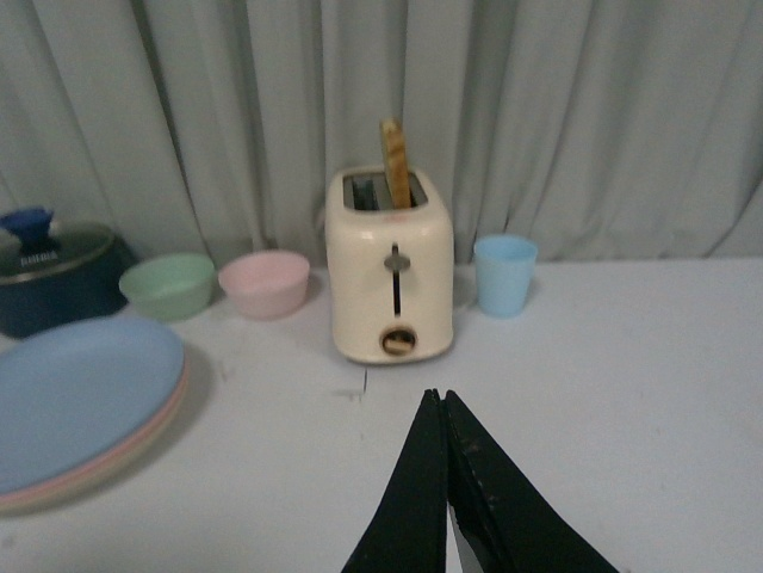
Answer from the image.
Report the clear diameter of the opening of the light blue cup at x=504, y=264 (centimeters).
around 7.2 centimetres
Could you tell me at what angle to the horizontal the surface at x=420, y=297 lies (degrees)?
around 87 deg
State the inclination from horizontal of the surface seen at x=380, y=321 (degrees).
around 86 deg
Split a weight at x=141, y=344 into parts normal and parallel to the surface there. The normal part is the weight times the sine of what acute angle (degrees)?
around 43 deg
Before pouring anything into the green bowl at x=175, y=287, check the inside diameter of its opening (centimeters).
around 10.5 centimetres
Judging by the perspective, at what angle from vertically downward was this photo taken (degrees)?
around 60 deg
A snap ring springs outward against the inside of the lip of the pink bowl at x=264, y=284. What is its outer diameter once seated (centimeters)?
around 10.9 centimetres
